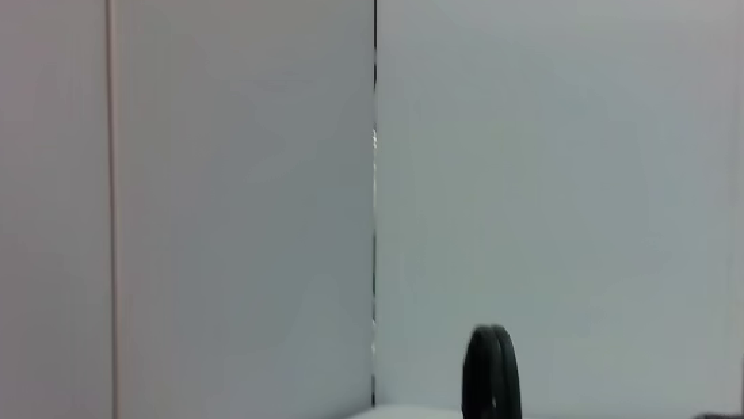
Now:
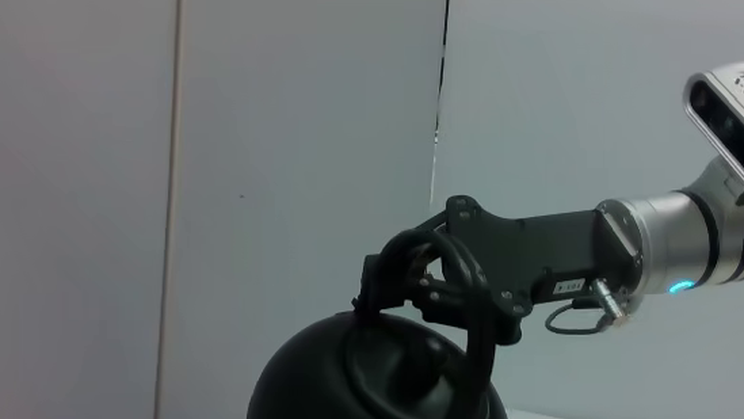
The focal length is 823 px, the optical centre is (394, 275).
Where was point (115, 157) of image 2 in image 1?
[55, 206]
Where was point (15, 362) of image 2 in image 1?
out of view
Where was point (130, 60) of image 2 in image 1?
[62, 106]
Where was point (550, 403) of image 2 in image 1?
hidden
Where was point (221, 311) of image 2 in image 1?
[174, 347]
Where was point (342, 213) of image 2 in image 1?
[287, 236]
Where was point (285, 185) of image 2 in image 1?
[228, 214]
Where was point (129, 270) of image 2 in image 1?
[77, 317]
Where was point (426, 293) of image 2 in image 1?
moved
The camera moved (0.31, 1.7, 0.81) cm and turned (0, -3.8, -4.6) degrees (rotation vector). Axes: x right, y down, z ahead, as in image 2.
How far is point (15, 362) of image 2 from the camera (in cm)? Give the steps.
In image 1: out of view, so can't triangulate
Depth by eye ≈ 51.9 cm
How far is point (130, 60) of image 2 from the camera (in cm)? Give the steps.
In image 1: (62, 106)
Lens distortion: small
Corrected for the turn = (62, 106) rotated by (0, 3.8, 4.6) degrees = (138, 87)
Disparity in y = 87 - 60 = 27 px
Pixels from centre = 87 - 275 = -188 px
Depth = (focal length · move down - pixels from centre · move ahead) / disparity = (823 · 1.7 - (-188) · 0.81) / 27 = (1399.1 - (-152.28)) / 27 = 1551.38 / 27 = 57.5 cm
